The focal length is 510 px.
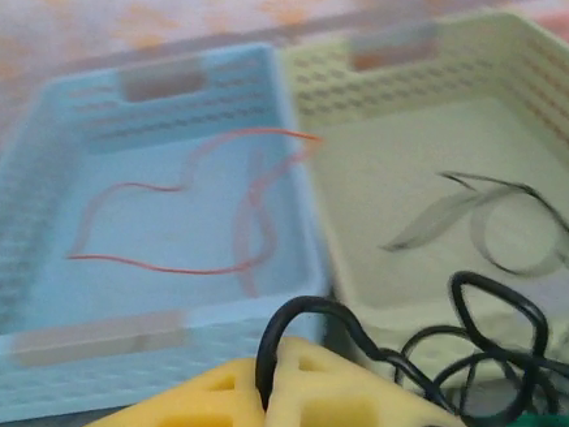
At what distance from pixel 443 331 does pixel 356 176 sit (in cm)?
20.8

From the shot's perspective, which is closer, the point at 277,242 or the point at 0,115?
the point at 277,242

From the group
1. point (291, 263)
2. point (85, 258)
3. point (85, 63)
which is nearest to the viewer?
point (291, 263)

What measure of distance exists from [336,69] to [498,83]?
14.9 centimetres

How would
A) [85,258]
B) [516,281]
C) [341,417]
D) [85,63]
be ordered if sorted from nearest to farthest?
[341,417] → [516,281] → [85,258] → [85,63]

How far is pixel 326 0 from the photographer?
48.4 centimetres

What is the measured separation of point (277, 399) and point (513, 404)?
0.747 feet

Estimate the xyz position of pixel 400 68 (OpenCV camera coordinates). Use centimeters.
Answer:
(10.3, -12.9, 45.2)

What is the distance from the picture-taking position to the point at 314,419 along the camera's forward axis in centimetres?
7.0

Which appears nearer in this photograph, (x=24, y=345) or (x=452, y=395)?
(x=24, y=345)

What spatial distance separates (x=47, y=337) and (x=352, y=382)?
195mm

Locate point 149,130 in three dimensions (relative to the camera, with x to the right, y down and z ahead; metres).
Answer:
(-0.129, -0.078, 0.477)

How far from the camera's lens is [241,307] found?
226 millimetres

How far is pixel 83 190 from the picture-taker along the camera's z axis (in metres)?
0.45

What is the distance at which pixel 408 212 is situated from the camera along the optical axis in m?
0.38

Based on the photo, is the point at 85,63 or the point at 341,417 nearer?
the point at 341,417

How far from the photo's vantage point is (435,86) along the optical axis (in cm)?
46.6

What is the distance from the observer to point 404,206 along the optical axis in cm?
38.3

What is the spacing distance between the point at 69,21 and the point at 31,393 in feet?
1.13

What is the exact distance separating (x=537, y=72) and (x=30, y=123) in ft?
1.34

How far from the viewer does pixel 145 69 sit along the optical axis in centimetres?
44.2

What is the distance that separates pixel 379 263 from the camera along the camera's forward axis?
344 millimetres

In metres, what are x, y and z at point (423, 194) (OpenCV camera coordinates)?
(0.104, -0.015, 0.390)
